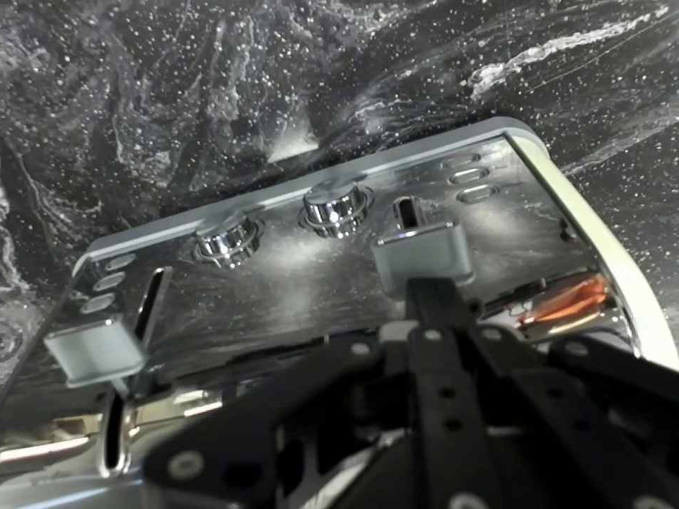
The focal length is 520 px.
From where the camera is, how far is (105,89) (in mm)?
260

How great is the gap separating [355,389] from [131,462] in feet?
0.324

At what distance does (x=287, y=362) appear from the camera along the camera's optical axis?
7.03 inches

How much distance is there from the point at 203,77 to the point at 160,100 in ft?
0.084

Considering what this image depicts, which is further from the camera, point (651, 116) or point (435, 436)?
point (651, 116)

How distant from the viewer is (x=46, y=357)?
0.207 metres

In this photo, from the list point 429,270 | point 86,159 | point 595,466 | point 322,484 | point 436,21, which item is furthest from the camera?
point 86,159

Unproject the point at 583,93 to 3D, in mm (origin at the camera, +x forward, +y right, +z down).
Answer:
(272, 127, -84)

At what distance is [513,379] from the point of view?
0.103 meters

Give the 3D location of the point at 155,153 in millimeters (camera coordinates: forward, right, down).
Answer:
(277, -99, -54)

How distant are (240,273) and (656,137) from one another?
0.237 m

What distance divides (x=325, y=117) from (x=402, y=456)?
0.211 m

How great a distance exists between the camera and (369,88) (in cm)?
26.4

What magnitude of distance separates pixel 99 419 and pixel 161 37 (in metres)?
0.176

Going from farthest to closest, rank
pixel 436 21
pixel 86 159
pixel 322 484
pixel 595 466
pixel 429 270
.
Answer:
pixel 86 159
pixel 436 21
pixel 429 270
pixel 322 484
pixel 595 466

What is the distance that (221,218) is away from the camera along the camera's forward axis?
0.807 feet

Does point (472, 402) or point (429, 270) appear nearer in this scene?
point (472, 402)

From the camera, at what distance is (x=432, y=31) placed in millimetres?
253

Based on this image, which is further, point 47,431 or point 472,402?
point 47,431

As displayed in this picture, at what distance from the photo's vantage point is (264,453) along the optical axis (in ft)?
0.293

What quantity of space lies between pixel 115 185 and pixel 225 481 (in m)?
0.239

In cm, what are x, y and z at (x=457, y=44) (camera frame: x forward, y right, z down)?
(25.6, 5.8, -10.3)

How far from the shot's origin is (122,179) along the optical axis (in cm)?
28.4
